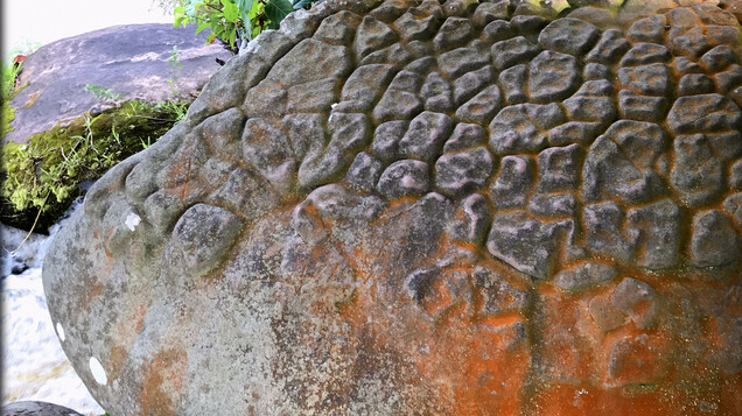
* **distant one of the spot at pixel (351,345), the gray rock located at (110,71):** The gray rock located at (110,71).
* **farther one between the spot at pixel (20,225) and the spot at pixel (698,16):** The spot at pixel (20,225).
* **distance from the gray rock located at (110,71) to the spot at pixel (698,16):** 2.78 meters.
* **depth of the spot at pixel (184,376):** 2.16 meters.
